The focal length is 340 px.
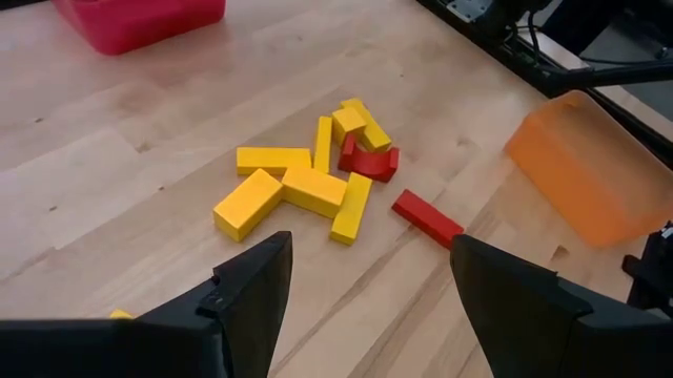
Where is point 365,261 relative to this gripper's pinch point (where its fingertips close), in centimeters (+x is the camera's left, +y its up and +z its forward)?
(-1.5, -4.9, 22.1)

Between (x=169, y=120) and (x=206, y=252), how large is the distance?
0.513 feet

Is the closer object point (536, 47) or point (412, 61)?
point (412, 61)

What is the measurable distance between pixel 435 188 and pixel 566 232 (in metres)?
0.172

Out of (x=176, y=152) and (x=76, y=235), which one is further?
(x=176, y=152)

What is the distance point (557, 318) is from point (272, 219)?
11.36 inches

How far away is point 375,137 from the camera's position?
38.8 cm

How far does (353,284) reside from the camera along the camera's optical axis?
1.037ft

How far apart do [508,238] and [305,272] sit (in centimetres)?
23.6

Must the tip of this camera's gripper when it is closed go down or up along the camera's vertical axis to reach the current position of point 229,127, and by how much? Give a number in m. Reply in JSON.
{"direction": "up", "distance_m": 0.090}

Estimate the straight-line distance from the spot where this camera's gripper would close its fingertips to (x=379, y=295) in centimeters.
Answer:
22.3

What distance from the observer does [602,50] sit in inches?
80.40

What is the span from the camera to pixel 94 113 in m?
0.342

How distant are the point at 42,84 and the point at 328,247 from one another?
1.104ft

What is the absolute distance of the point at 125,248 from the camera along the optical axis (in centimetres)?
28.5

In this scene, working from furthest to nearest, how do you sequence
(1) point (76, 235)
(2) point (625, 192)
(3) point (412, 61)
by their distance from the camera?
1. (3) point (412, 61)
2. (2) point (625, 192)
3. (1) point (76, 235)

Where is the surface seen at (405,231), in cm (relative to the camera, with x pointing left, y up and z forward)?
(-6.9, -4.1, 35.8)

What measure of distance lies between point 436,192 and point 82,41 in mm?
442

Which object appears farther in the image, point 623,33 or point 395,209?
point 623,33

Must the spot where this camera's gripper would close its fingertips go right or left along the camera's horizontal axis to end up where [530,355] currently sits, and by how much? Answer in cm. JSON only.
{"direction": "right", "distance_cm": 2.9}

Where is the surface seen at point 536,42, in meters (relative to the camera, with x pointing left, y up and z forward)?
(-0.331, 0.251, 0.565)

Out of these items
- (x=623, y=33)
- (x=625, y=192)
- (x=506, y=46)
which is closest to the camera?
(x=625, y=192)

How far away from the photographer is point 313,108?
0.417m

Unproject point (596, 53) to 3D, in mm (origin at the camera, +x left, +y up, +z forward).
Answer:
(-1528, 828, 2000)

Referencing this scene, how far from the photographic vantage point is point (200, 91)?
38.8cm

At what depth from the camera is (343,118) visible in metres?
0.379

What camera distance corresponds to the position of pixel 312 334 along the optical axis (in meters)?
0.286
